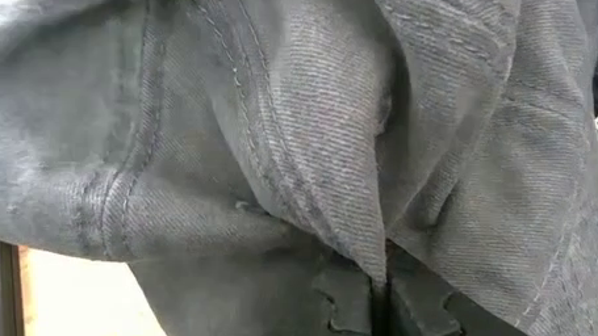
The grey hat @ column 308, row 138 sits 3.7 in from the camera.
Seen from the camera, the point at column 477, row 194 lies at a depth of 4.5 in.
The range from the camera to the point at column 477, row 280 is 4.4 in.
Of the point at column 465, row 256 and the point at column 446, row 292, the one nearer the lens is the point at column 446, row 292.
The point at column 513, row 109 sits 4.4 in from the camera.
The distance from the camera to the point at column 229, row 247 is 4.5 in.
In this image, the depth of the point at column 274, row 269 is roughly 4.6 in.
